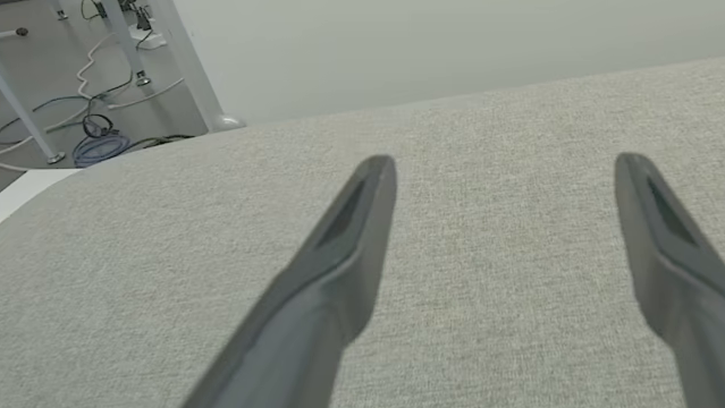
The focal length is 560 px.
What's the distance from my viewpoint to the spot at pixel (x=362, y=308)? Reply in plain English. It's 8.6 centimetres away.
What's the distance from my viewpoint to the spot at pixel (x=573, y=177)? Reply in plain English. It's 27.3 centimetres away.
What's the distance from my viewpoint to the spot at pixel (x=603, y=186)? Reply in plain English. It's 26.1 centimetres away.
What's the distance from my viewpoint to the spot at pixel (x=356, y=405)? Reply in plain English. It's 21.6 centimetres away.
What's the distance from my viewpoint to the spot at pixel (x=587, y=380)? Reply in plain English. It's 19.2 centimetres away.
